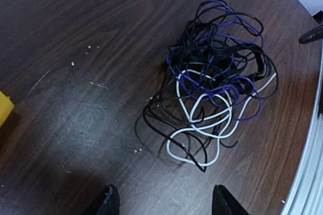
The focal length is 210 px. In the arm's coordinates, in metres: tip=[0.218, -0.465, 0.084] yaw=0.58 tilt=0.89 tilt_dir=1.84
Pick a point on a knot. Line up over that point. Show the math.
Knot: at (214, 83)
Spot straight below the gripper: (133, 186)
Gap right in the picture ~ 0.064 m
Gap up in the picture ~ 0.088 m
Picture right, in the arm's axes = (cos(yaw), sin(yaw)) = (cos(0.58), sin(0.58)) = (0.836, 0.548)
Picture up, in the arm's axes = (-sin(yaw), cos(yaw)) = (-0.548, 0.836)
Move = gap right * picture right + gap up * picture up = 0.064 * (0.836, 0.548) + 0.088 * (-0.548, 0.836) = (0.005, 0.109) m
Target = tip + move = (0.218, -0.465) + (0.005, 0.109) = (0.223, -0.356) m
Length of the move = sqrt(0.005**2 + 0.109**2) = 0.109 m
Lined up to begin with (within 0.02 m)? 0.109 >= 0.02, so no
